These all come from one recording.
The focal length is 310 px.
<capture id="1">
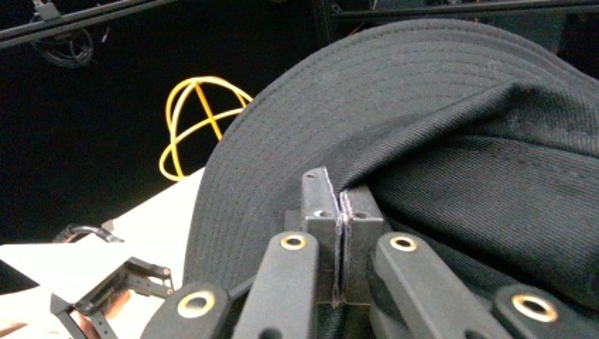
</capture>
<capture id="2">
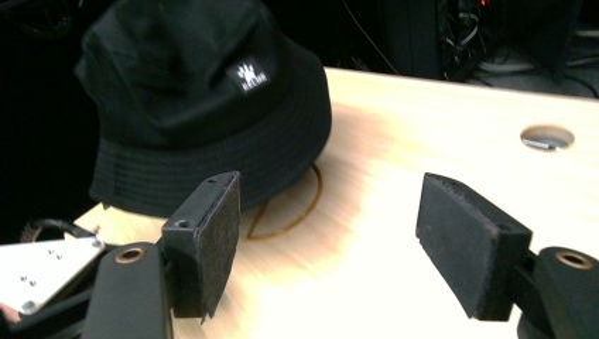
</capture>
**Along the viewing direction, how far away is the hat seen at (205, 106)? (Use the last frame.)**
Approximately 27.1 cm

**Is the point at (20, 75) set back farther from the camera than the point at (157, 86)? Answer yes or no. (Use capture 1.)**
No

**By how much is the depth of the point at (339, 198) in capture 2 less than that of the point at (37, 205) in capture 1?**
65.3 cm

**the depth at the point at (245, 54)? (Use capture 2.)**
Approximately 28.1 cm

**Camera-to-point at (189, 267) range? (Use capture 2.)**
Approximately 6.8 cm

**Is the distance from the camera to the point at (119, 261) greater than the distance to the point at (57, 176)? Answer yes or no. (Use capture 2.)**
No

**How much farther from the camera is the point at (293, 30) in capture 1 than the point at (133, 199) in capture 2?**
114.8 cm

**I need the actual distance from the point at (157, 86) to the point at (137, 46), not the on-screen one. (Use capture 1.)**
Approximately 15.2 cm

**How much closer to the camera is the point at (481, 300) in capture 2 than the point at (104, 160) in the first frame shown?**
104.4 cm

